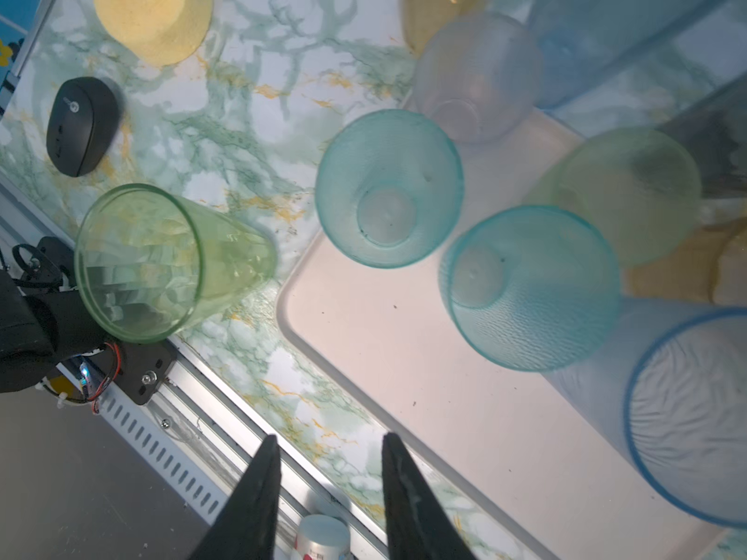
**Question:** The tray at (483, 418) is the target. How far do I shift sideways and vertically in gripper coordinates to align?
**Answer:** The gripper should go 0.136m right and 0.143m down.

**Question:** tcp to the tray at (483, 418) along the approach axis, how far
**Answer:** About 0.127m.

